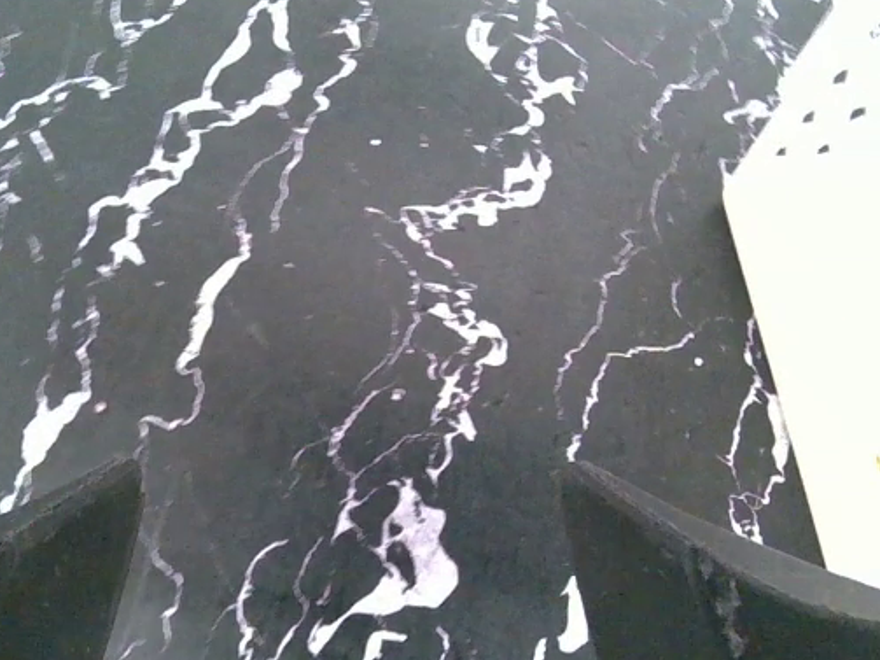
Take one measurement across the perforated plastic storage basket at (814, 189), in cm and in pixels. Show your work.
True size ≈ 15.9 cm
Opposite edges: (824, 20), (824, 554)
Size in the image = 554 - 20 = 534 px
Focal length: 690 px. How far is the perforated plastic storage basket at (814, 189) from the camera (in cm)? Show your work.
Distance from the camera = focal length * true size / size in the image = 690 * 15.9 / 534 = 20.5 cm
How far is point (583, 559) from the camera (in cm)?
13.6
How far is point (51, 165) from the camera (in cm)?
26.3
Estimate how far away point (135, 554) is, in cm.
20.9
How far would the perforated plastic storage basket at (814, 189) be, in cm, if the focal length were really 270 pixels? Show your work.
Distance from the camera = focal length * true size / size in the image = 270 * 15.9 / 534 = 8.0 cm
